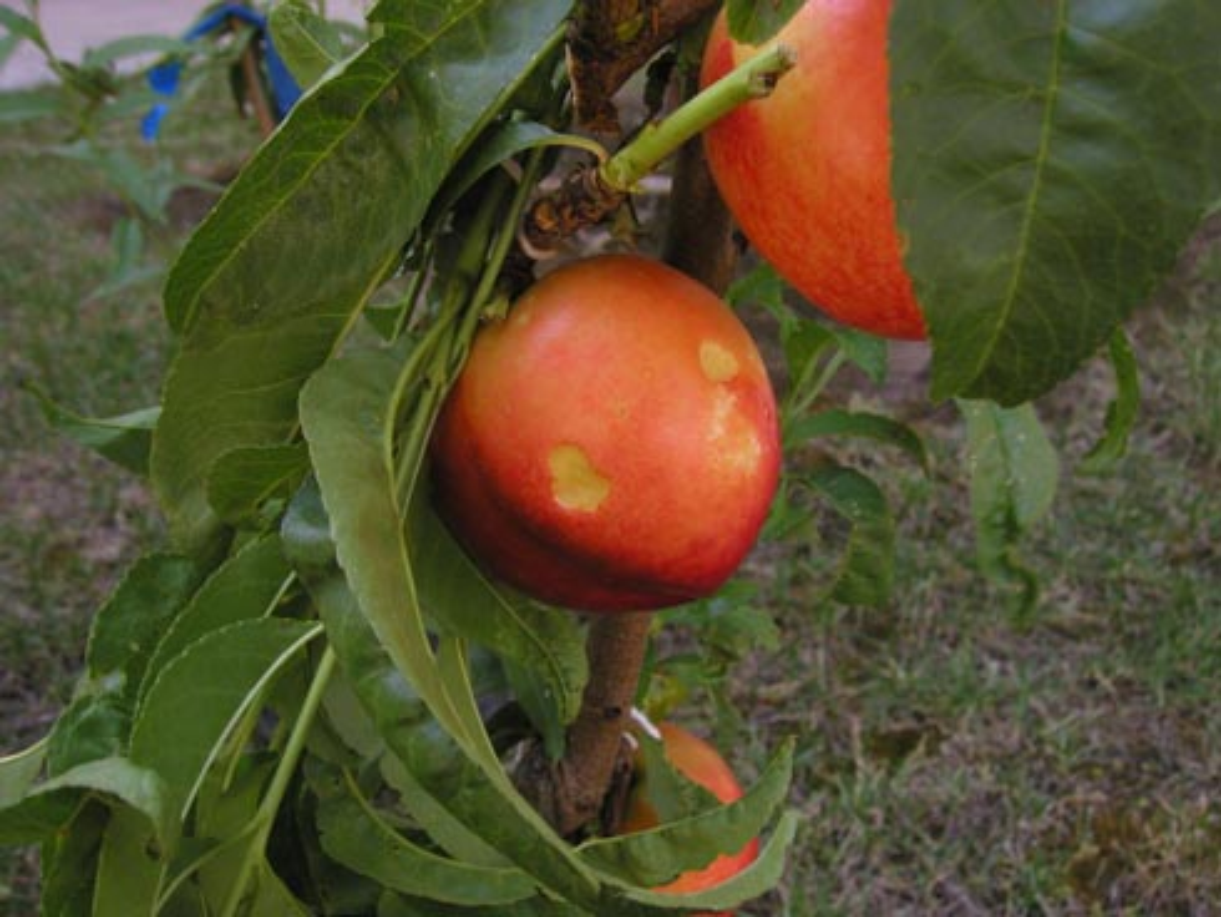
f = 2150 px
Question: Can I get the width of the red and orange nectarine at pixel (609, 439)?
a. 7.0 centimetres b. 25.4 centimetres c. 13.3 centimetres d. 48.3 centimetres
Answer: a. 7.0 centimetres

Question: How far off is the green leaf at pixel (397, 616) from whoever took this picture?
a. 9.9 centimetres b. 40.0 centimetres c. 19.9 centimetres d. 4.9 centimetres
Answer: b. 40.0 centimetres

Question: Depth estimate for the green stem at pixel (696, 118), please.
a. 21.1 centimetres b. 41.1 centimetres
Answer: b. 41.1 centimetres

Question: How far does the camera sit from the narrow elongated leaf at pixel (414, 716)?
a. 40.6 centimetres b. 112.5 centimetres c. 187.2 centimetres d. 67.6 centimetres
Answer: a. 40.6 centimetres

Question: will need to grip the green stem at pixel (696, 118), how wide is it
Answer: 0.6 centimetres.

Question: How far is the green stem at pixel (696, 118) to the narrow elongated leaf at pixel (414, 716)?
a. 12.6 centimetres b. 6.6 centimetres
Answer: a. 12.6 centimetres

